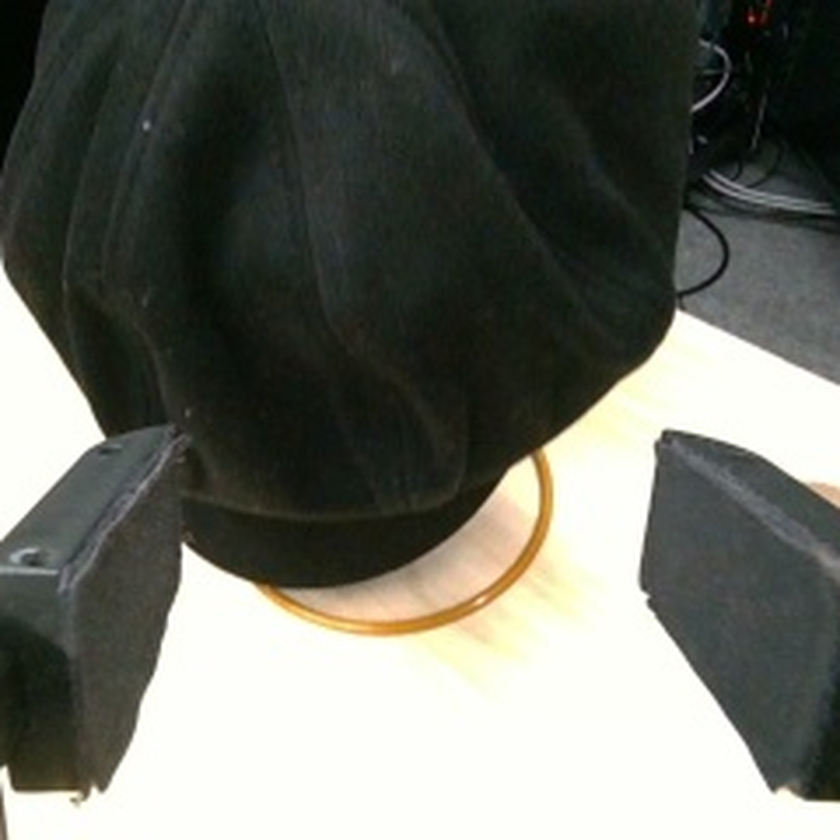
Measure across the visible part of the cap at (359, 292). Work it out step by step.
Actual size ≈ 18.6 cm
Opposite edges: (19, 292), (670, 292)
Size in pixels = 670 - 19 = 651 px
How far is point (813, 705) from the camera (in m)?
0.070
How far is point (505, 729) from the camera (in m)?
0.287
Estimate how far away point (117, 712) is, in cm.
7.8
